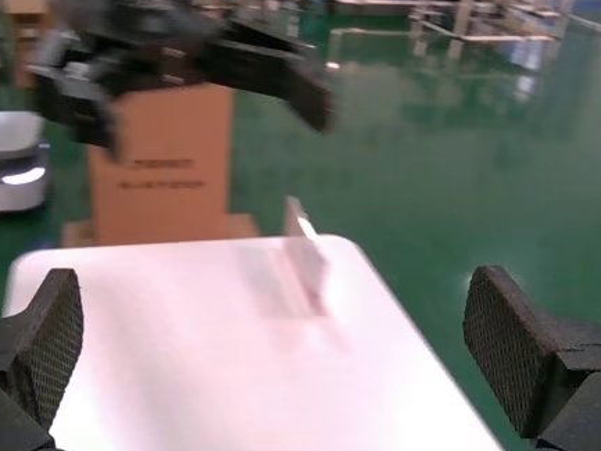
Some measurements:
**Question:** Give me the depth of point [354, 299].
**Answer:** 34.6 inches

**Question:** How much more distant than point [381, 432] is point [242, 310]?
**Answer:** 6.2 inches

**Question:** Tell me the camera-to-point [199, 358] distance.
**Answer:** 29.2 inches

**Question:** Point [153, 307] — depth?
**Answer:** 32.2 inches

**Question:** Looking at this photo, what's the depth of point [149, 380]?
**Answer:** 27.4 inches

